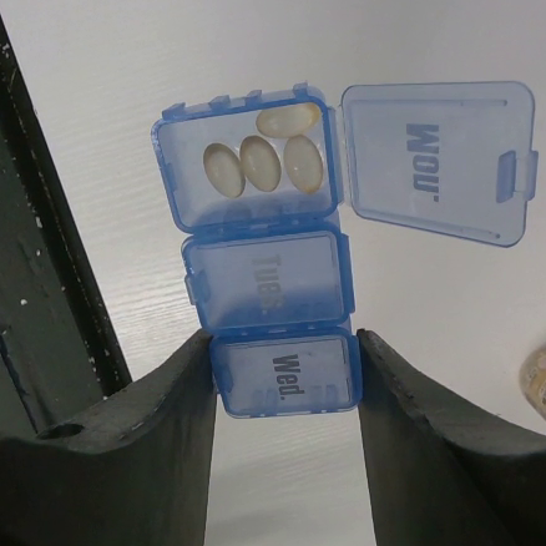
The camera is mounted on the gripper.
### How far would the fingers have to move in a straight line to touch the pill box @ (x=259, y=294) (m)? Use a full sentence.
The gap from the gripper tips to the pill box @ (x=259, y=294) is around 0.034m.

